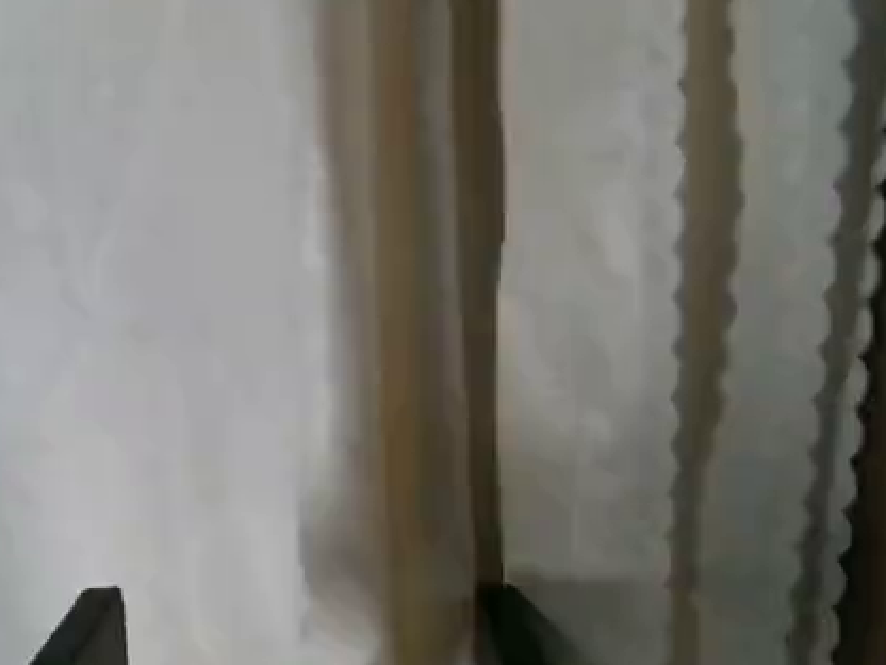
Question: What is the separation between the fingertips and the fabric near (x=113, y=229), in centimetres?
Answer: 11.2cm

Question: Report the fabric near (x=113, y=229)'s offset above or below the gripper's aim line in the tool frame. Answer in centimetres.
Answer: up by 7.1cm

